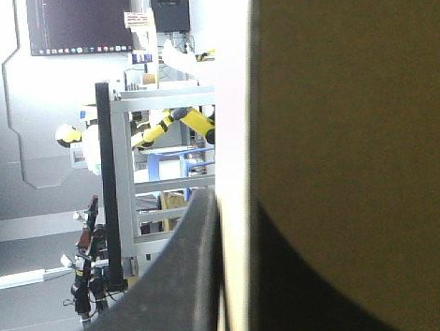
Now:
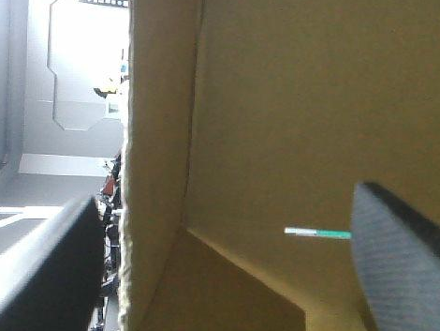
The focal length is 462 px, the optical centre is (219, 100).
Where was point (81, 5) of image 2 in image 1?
[35, 58]
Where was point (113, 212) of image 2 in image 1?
[93, 265]
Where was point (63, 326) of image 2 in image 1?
on the gripper
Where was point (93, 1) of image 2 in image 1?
[46, 53]
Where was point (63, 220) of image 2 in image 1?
on the gripper
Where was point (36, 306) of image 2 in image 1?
on the gripper
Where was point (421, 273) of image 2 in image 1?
on the gripper
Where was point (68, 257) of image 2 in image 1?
on the gripper
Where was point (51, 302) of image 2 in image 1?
on the gripper
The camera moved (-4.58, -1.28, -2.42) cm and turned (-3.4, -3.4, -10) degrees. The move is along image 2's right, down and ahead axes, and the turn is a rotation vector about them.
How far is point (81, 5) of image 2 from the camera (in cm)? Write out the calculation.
In image 1: (35, 58)
Lens distortion: small
Corrected for the turn = (35, 58) rotated by (3.4, 3.4, 10) degrees = (77, 3)
Shift in x = 77 - 81 = -4 px, too small to triangulate
Depth ≈ 568.4 cm
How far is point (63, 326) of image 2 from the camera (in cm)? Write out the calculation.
In image 1: it moves with the camera, so can't triangulate
Depth ≈ 9.4 cm
